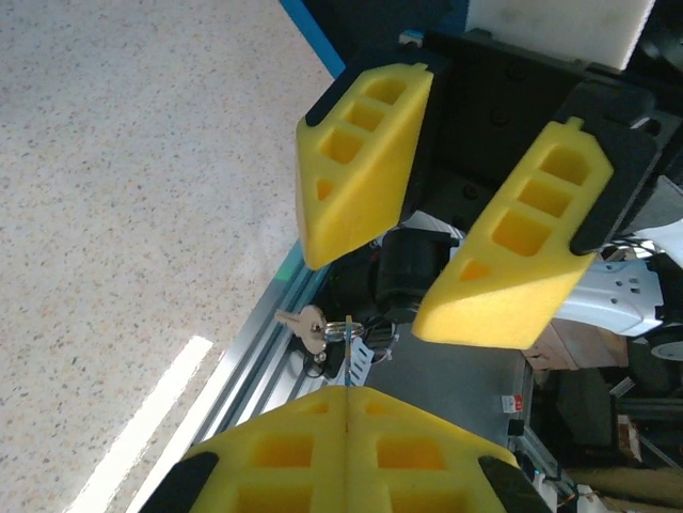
Estimate the distance between the camera and the spot at 413,199. Roughly is fine. Say it as you would aloud. -> sixteen centimetres
What is the depth value of the spot at 453,373? Roughly is fine. Say it as you would aloud. -> sixty-five centimetres
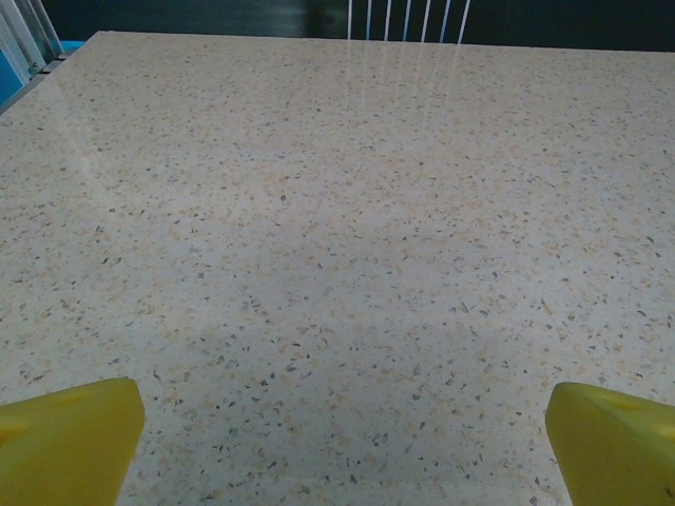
Estimate the distance between the camera and the spot at 187,392. Roughly is fine. Say it as you would aloud. -> seventeen centimetres
What is the depth value of the spot at 618,182? Roughly is fine. Say it as you would aloud. -> twenty-six centimetres
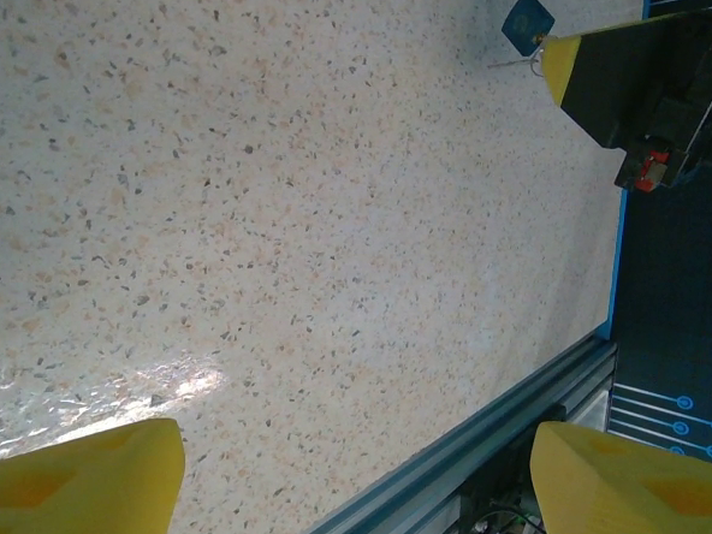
Estimate the distance between the camera and the spot at 132,336. Roughly is fine. Say it as you would aloud. -> sixteen centimetres
What is the depth value of the spot at 449,245? Roughly is fine. Say it as you would aloud. -> thirty centimetres
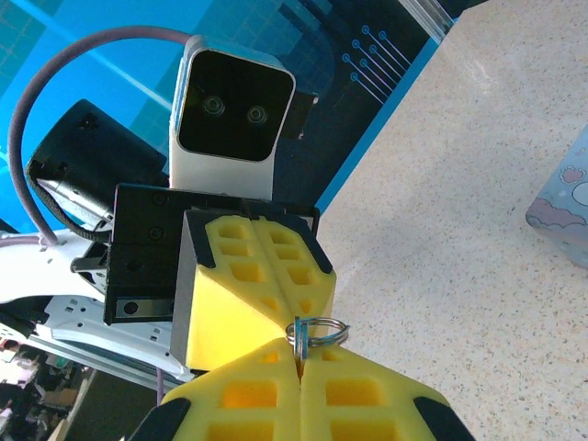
Estimate the distance between the camera and the spot at 537,249. Roughly is fine. Say it as you would aloud. -> thirty-five centimetres
What is the depth value of the spot at 374,62? Roughly is fine. Say it as you would aloud. -> eighty centimetres
